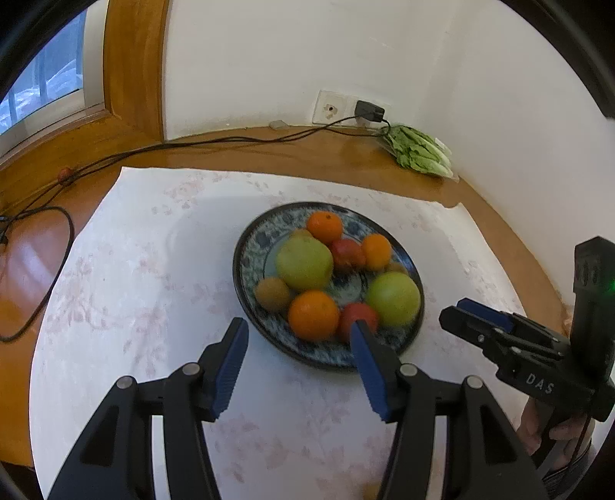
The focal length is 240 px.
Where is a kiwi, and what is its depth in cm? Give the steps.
Pixel: (272, 292)
Edges: (261, 306), (284, 283)
Size in pixels = √((284 − 261)² + (306 − 283)²) = 33 px
True size ≈ 2.3 cm
Distance = focal length × true size / size in pixels = 240 × 2.3 / 33 = 16.7 cm
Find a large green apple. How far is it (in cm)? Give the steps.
Pixel: (304, 262)
Edges: (275, 263), (333, 263)
Size in pixels = 333 − 275 = 58 px
True size ≈ 4.2 cm
Distance = focal length × true size / size in pixels = 240 × 4.2 / 58 = 17.4 cm
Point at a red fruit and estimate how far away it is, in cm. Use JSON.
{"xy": [355, 311], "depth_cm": 15.8}
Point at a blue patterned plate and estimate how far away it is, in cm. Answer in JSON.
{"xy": [261, 240], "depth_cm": 20.9}
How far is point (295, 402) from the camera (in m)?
0.141
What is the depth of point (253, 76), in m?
0.335
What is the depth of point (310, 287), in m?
0.168
